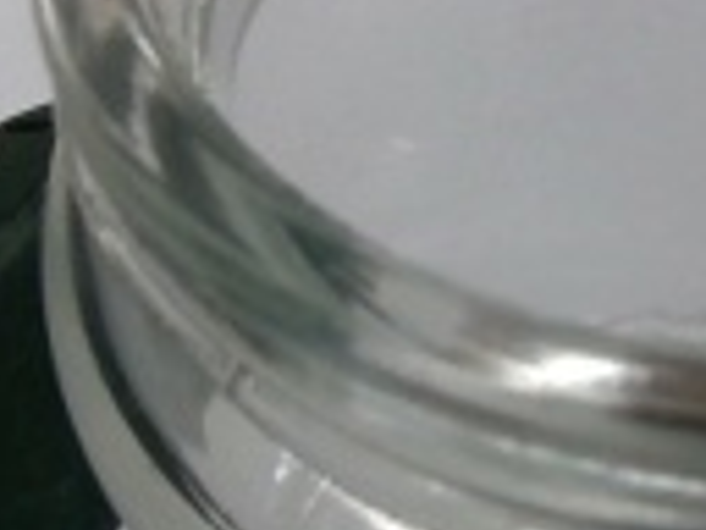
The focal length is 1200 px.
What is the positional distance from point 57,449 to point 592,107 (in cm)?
18.1

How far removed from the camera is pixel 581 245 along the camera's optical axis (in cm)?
23.3

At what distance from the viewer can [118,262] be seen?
8.7cm

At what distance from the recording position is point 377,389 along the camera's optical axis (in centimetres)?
7.4

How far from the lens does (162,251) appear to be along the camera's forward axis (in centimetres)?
8.4

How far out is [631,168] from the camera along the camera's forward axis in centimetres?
24.1

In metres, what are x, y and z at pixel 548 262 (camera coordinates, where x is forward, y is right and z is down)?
(0.231, 0.039, 0.000)

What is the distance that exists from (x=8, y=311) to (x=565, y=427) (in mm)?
38

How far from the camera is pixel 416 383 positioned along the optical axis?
0.239 ft

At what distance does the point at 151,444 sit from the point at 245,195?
1.8 cm

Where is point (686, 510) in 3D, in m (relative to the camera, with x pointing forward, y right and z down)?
(0.070, 0.020, 0.015)

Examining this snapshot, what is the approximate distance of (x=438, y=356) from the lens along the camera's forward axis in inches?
2.85

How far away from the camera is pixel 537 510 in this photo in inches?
2.86

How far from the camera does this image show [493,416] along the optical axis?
0.071 metres

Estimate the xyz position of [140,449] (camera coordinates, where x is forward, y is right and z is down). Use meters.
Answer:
(0.083, -0.014, 0.012)
